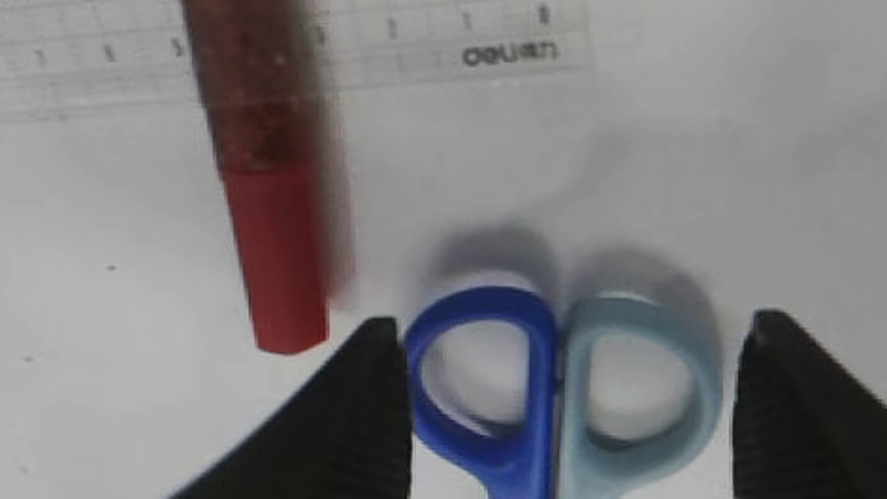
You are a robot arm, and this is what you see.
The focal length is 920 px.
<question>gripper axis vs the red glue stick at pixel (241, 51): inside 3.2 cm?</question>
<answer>nope</answer>
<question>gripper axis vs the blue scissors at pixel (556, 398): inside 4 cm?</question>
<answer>yep</answer>
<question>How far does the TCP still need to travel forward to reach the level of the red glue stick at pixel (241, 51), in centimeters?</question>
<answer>2.0 cm</answer>
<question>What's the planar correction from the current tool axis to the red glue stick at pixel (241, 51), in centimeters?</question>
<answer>4.3 cm to the left, 3.4 cm up</answer>
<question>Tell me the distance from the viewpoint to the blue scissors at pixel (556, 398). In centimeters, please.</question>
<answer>15.4 cm</answer>
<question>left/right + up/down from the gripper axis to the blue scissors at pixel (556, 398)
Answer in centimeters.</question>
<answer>0.1 cm to the left, 2.8 cm down</answer>
